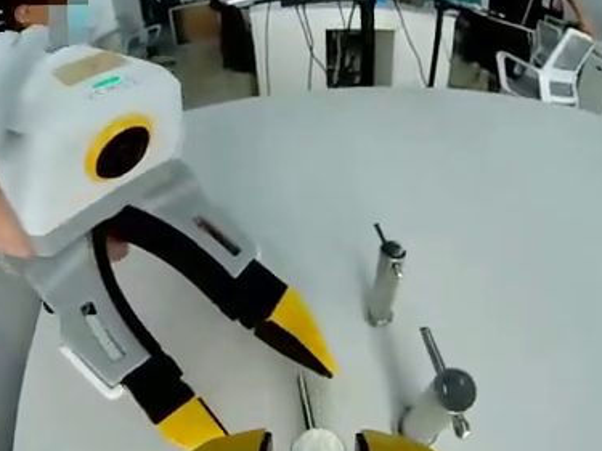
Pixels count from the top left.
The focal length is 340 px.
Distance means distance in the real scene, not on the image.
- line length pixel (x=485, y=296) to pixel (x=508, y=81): 213.5cm
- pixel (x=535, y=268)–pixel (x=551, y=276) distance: 1.7cm
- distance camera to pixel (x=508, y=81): 171.1cm
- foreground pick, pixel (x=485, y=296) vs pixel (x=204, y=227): pixel (x=204, y=227)
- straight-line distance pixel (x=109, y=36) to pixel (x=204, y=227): 367.3cm
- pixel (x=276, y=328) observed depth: 15.0cm
